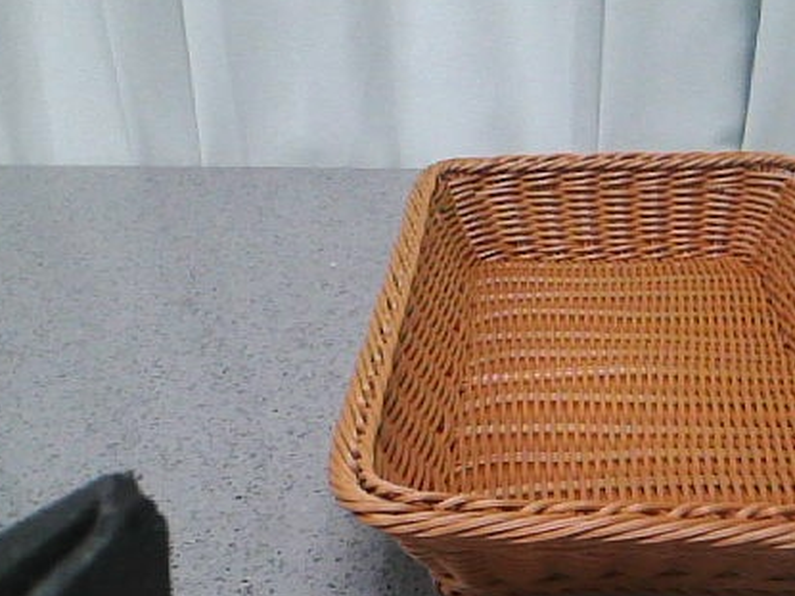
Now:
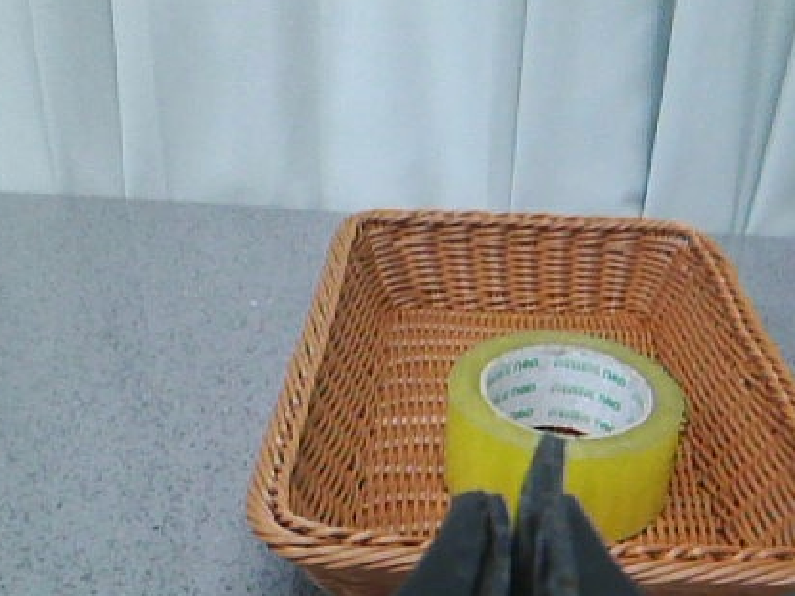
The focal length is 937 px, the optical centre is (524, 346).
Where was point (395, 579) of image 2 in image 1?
[495, 548]
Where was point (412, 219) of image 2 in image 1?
[495, 166]
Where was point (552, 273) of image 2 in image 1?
[647, 216]
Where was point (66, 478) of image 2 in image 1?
[146, 448]
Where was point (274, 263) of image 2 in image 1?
[353, 223]
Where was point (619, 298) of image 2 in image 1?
[722, 240]
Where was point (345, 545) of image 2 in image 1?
[438, 511]
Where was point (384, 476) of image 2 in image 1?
[476, 436]
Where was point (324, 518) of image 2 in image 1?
[414, 482]
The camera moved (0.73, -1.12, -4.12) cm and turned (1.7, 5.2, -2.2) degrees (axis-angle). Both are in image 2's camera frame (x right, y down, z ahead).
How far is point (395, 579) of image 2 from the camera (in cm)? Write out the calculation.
In image 1: (495, 548)
Lens distortion: small
Without the rotation = (495, 548) rotated by (-1.7, -5.2, 2.2) degrees = (401, 576)
Disparity in x = 401 - 395 = 6 px, too small to triangulate
Estimated depth ~ 33.3 cm
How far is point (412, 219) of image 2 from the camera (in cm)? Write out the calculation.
In image 1: (495, 166)
Lens distortion: small
Without the rotation = (495, 166) rotated by (-1.7, -5.2, 2.2) degrees = (416, 191)
Disparity in y = 191 - 219 = -28 px
Pixels from centre = 191 - 346 = -155 px
Depth = (focal length * move down - pixels from centre * move ahead) / disparity = (937 * (-1.12) - (-155) * (-4.12)) / (-28) = (-1049.44 - 638.6) / (-28) = -1688.04 / (-28) = 60.3 cm
